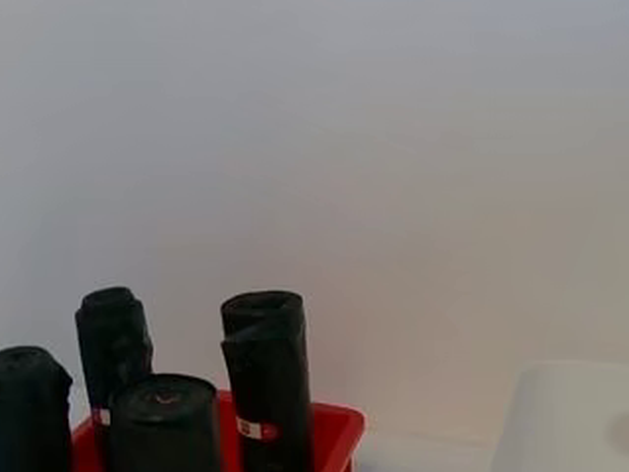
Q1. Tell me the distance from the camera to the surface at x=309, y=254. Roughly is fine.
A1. 590 mm.

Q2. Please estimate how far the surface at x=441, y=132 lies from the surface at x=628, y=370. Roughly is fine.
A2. 198 mm.

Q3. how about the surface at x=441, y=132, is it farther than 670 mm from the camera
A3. No.

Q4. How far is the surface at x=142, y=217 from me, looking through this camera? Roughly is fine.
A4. 628 mm.

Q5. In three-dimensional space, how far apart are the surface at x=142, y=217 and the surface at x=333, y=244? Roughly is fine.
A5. 160 mm.

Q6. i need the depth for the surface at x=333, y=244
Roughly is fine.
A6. 581 mm.

